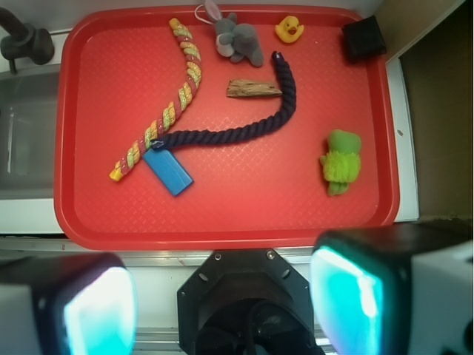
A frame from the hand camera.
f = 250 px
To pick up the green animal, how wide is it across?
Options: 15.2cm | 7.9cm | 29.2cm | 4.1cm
4.1cm
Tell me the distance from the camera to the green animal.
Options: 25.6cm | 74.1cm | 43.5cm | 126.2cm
25.6cm
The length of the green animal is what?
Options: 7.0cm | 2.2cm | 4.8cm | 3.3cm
7.0cm
